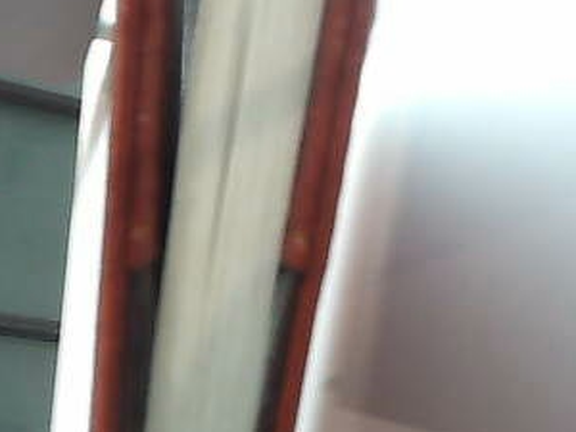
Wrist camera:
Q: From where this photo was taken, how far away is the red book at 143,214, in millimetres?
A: 72 mm
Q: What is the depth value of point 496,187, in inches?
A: 8.9 in
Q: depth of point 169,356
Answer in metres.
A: 0.071 m
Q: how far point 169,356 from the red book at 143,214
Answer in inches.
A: 0.5 in
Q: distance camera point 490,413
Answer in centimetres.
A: 20.8 cm
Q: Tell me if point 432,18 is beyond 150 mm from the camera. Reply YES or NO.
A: YES
